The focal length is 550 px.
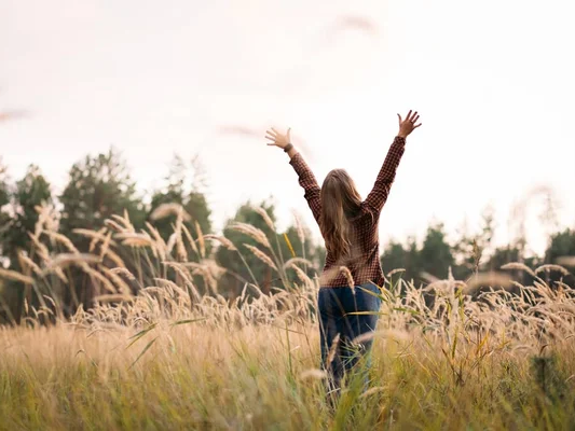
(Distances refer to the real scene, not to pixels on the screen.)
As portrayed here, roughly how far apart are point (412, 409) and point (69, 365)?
3084mm

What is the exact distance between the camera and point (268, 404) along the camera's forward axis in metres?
2.61

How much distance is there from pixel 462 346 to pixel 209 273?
1.98 metres

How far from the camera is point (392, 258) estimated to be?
57.7 meters

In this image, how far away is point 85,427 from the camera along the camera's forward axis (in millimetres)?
2815

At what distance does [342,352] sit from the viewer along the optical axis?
4029 mm

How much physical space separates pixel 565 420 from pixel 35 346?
16.8 ft

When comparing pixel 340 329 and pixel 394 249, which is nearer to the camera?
pixel 340 329

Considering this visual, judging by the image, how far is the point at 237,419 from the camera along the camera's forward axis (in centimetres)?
244

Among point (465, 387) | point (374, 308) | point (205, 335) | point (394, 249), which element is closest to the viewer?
point (465, 387)

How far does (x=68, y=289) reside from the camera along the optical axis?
106ft

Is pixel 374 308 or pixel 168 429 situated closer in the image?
pixel 168 429

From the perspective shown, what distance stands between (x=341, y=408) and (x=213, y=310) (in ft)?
7.31

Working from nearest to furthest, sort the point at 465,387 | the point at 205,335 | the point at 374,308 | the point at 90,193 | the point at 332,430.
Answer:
1. the point at 332,430
2. the point at 465,387
3. the point at 374,308
4. the point at 205,335
5. the point at 90,193

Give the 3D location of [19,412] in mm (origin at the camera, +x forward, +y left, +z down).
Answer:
(3277, 1596, 1175)

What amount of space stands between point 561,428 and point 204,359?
2.32 meters

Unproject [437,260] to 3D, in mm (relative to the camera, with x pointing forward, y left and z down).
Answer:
(51964, -14049, 4199)

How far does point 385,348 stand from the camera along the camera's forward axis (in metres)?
4.51

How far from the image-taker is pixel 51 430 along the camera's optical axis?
273 centimetres

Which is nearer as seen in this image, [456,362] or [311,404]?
[311,404]

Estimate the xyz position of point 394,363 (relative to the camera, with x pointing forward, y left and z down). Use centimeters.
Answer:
(368, -71, 99)

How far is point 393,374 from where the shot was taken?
3299mm

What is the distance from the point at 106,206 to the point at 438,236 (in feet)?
105
